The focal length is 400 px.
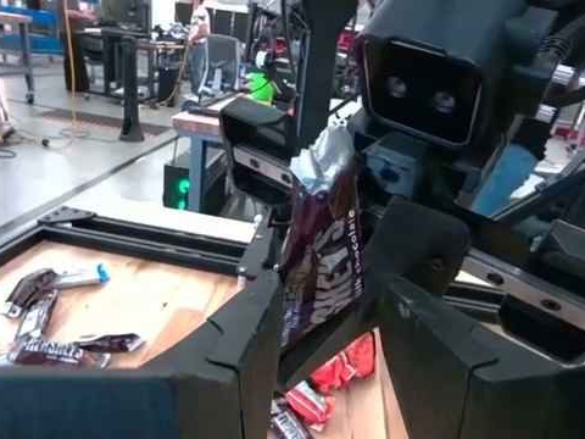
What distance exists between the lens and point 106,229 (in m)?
0.635

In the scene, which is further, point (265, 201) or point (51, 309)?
point (51, 309)

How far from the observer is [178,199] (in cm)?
209.8

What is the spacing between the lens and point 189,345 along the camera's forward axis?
65 millimetres

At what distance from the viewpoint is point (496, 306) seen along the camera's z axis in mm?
565

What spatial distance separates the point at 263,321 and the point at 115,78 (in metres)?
5.547

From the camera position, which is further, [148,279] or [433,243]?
[148,279]

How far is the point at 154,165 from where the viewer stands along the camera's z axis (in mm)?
3667

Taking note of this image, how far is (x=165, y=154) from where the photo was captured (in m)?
4.006

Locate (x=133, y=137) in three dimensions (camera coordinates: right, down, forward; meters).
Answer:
(-1.703, -0.881, 4.248)

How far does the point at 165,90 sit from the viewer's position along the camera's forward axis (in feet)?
17.226

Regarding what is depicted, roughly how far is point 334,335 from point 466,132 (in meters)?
0.089

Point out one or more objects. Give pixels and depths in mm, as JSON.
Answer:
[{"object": "dark brown wrapped candy", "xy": [321, 264], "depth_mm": 114}]

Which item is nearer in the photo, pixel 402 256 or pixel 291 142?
pixel 402 256

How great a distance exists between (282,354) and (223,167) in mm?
2301

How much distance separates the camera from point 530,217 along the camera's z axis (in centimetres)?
49.1

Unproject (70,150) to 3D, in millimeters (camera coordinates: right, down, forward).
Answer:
(-2097, -649, 3736)

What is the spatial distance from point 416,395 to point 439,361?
0.014 meters
